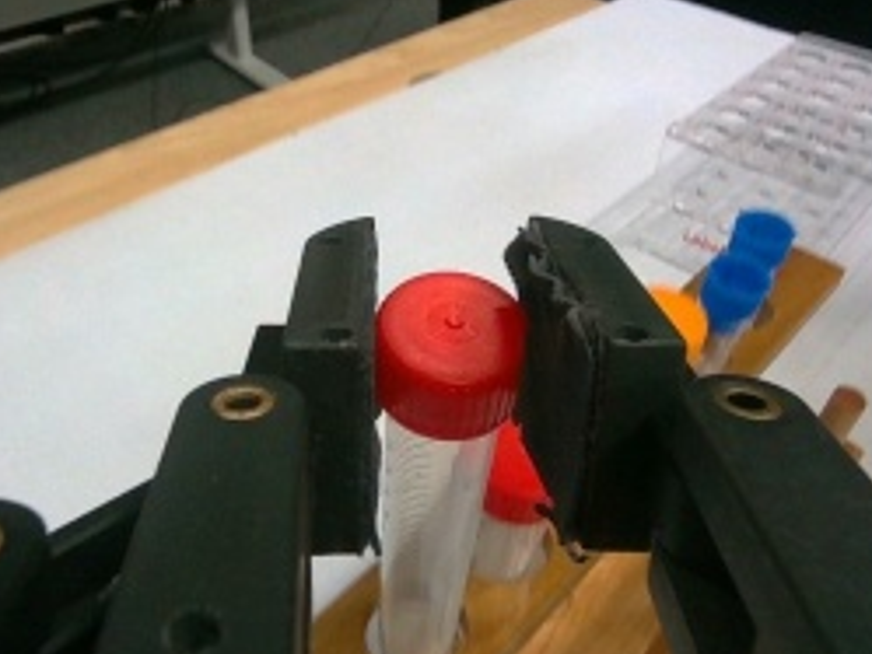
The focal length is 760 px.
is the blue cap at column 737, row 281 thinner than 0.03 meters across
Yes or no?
Yes.

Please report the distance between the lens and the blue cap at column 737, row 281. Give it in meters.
The camera is 0.200 meters from the blue cap at column 737, row 281.

